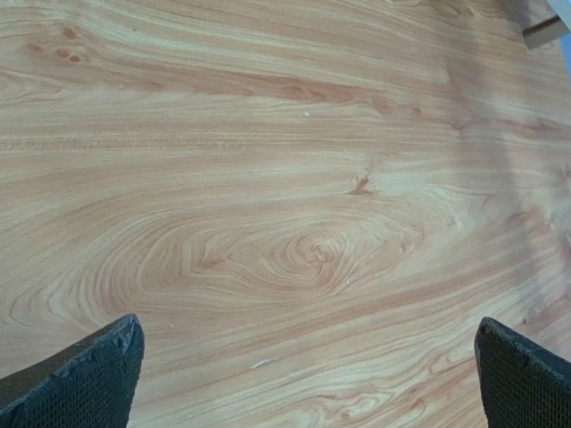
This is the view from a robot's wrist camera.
How far from the camera would you say the surface at (330, 130) is in meters? Answer: 0.371 meters
Could you estimate how far the surface at (367, 278) is from the camera in meters? Answer: 0.361 meters
Less than 0.3 meters between the lens and the surface at (439, 424)? Answer: No
